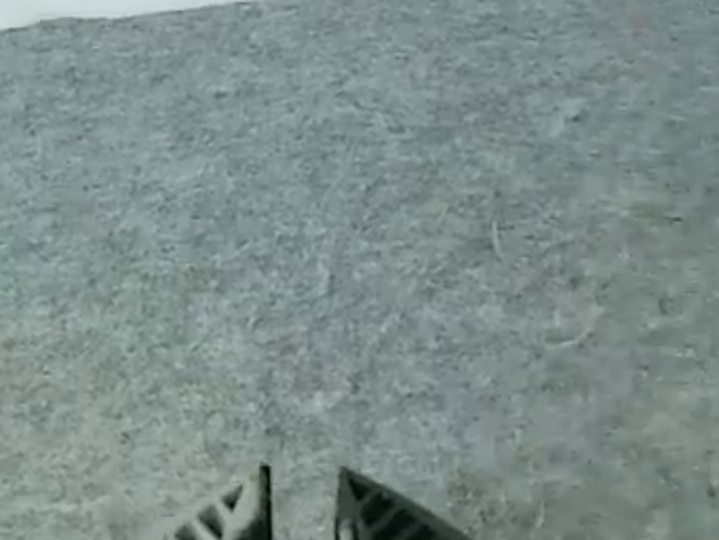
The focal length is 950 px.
How far back from the lens is the spot at (x=547, y=290)?
a) 272 millimeters
b) 385 millimeters
Answer: a)
How far back from the lens is the spot at (x=526, y=176)?
a) 153 millimeters
b) 301 millimeters
c) 78 millimeters
d) 39 millimeters
Answer: b)
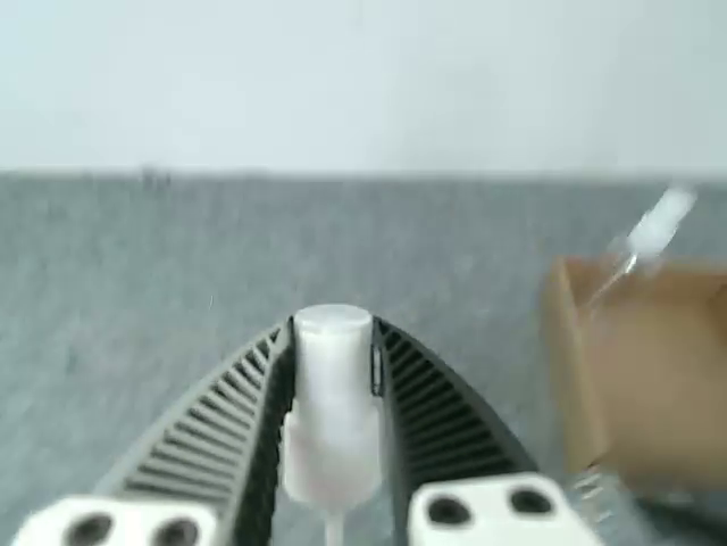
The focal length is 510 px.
How far back from the lens is the spot at (x=394, y=165)?
a) 302 millimeters
b) 588 millimeters
c) 1143 millimeters
d) 155 millimeters
Answer: b)
How far back from the lens is the spot at (x=151, y=352)?
a) 278 millimeters
b) 599 millimeters
c) 408 millimeters
Answer: c)
